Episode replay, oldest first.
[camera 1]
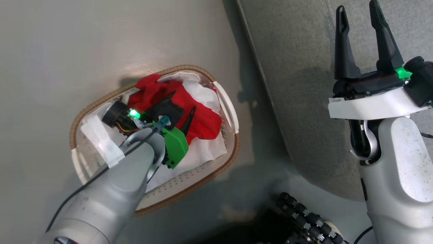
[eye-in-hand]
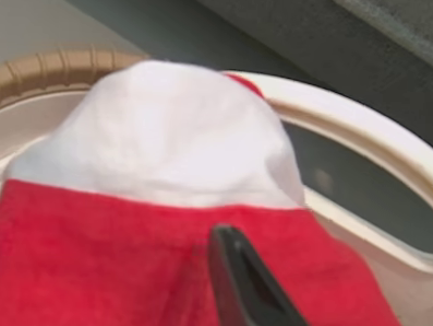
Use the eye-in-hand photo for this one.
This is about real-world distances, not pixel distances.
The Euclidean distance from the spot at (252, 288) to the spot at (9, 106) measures 10.0 cm.
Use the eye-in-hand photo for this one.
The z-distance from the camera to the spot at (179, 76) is 12.4 cm.
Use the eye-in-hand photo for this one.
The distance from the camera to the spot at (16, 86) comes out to 15.2 cm.
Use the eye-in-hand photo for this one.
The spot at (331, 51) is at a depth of 28.7 cm.
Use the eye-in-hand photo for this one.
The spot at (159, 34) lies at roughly 37.1 cm from the camera.
